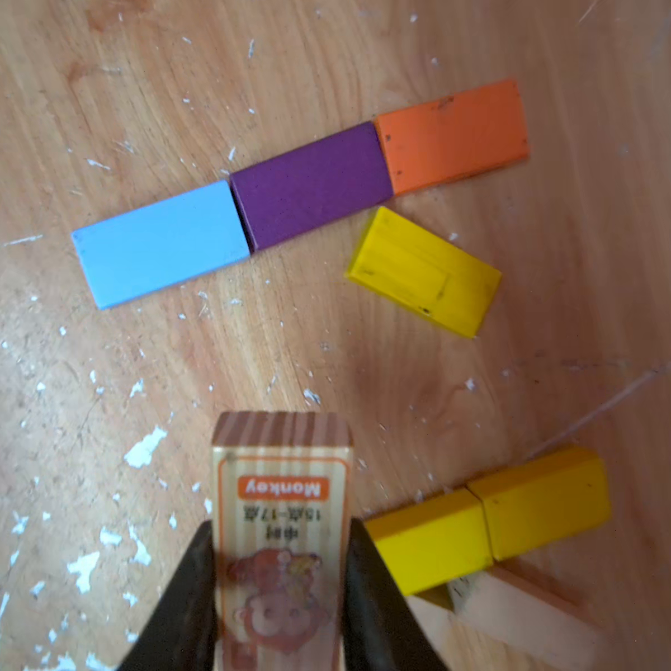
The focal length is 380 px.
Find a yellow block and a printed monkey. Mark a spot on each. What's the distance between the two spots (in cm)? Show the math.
Yellow block: pixel (425, 272), depth ≈ 15.6 cm
Printed monkey: pixel (278, 613), depth ≈ 8.0 cm
Gap in the image plane ≈ 9.9 cm
Depth gap = 15.6 - 8.0 = 7.6 cm
Distance = sqrt(gap in the image plane^2 + depth gap^2) = sqrt(9.9^2 + 7.6^2) = 12.5 cm
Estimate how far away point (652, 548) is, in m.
0.193
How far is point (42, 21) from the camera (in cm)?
14.4
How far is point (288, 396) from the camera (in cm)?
16.6
